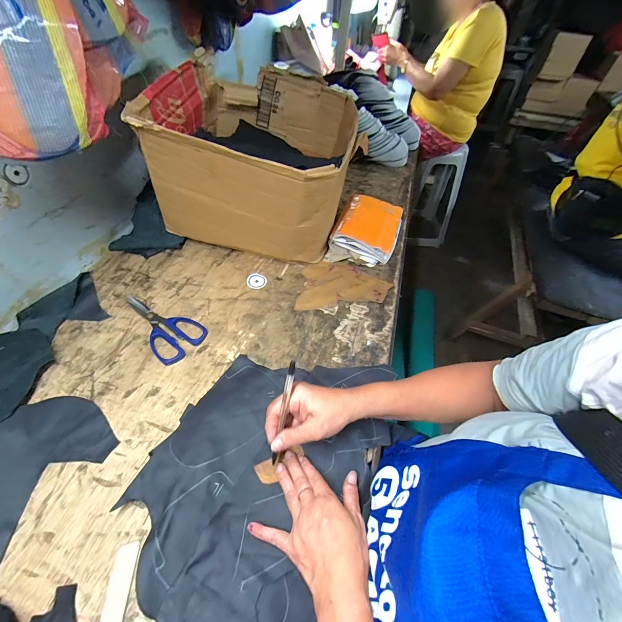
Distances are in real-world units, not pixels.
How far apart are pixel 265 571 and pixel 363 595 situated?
0.361ft

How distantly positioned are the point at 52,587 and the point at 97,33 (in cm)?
66.3

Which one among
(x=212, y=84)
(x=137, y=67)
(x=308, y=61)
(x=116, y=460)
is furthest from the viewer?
(x=308, y=61)

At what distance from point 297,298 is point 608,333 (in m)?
0.438

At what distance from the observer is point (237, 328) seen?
0.525 m

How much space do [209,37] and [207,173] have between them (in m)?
0.441

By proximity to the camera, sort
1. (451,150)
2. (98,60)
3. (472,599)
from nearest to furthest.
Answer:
(472,599) → (98,60) → (451,150)

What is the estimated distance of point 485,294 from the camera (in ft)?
5.781

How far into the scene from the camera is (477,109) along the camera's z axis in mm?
1360

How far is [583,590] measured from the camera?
0.491ft

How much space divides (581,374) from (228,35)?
926mm

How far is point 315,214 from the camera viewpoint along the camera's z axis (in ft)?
1.727

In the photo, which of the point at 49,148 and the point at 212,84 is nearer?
the point at 49,148

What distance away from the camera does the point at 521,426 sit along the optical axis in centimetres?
23.9

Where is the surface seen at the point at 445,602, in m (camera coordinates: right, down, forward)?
(0.079, 0.171, 0.171)

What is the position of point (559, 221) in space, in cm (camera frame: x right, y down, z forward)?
(88.8, -31.8, 104.0)

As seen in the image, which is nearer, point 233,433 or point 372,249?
point 233,433

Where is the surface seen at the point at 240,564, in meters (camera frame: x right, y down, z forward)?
(-0.075, 0.270, 0.310)

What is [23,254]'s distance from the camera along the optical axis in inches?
19.26

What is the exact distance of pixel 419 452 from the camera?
32.4 centimetres

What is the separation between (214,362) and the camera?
0.478 metres

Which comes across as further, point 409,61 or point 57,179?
point 409,61

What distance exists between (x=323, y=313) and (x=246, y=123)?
21.28 inches
